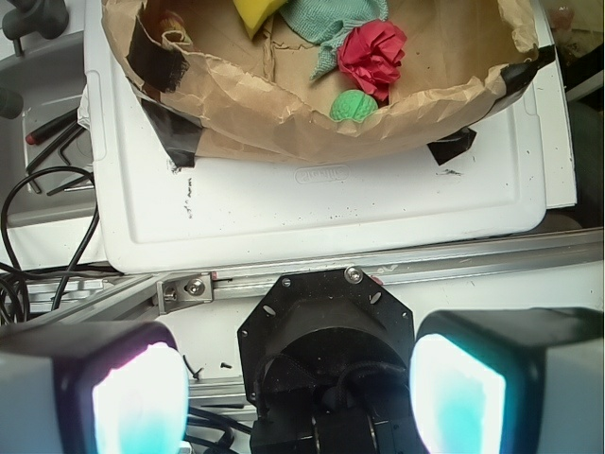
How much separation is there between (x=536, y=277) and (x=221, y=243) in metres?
0.297

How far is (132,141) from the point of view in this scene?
0.290m

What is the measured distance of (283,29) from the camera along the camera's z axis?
10.60 inches

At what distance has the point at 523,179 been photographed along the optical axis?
0.278 meters

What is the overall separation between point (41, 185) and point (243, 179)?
20.8 centimetres

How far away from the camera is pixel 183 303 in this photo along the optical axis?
27.4 centimetres

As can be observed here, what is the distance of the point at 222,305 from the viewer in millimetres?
285

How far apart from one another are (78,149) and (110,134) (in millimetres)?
43

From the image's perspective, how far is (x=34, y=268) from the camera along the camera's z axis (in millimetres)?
293

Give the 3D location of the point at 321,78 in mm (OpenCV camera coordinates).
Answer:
(30, -132, 267)

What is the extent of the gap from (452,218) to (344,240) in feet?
0.329

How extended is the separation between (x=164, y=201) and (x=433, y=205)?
0.815 feet

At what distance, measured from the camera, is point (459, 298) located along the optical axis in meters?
0.278

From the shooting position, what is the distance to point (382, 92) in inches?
9.89

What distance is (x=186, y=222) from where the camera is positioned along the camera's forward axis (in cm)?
28.9

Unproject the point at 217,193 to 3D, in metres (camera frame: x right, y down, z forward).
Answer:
(-0.064, -0.035, 0.288)

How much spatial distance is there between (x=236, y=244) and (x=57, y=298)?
0.592 feet

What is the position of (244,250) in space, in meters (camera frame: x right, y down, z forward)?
(-0.040, 0.017, 0.287)
